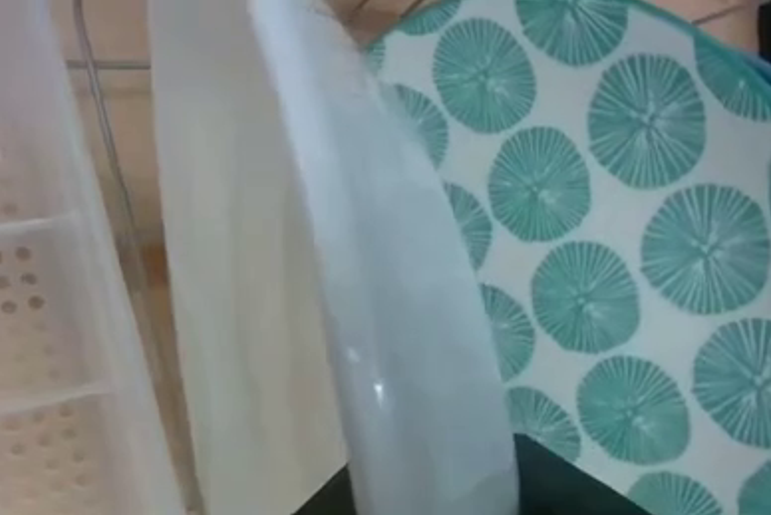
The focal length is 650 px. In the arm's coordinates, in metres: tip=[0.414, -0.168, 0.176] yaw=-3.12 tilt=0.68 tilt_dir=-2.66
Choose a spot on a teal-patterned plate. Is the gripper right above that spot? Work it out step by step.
Teal-patterned plate: at (624, 255)
Spot straight below the gripper: (158, 369)
Offset right in the picture: about 0.079 m
Offset up in the picture: about 0.039 m
Picture right, in the arm's axes = (cos(yaw), sin(yaw)) = (cos(-3.12), sin(-3.12)) = (-1.000, -0.022)
Picture up, in the arm's axes = (-sin(yaw), cos(yaw)) = (0.022, -1.000)
Move = offset right * picture right + offset up * picture up = 0.079 * (-1.000, -0.022) + 0.039 * (0.022, -1.000) = (-0.078, -0.041) m
New position = tip + move = (0.414, -0.168) + (-0.078, -0.041) = (0.336, -0.209) m
Distance to move = sqrt((-0.078)^2 + (-0.041)^2) = 0.088 m
Lined up (within 0.02 m)? 0.088 >= 0.02, so no
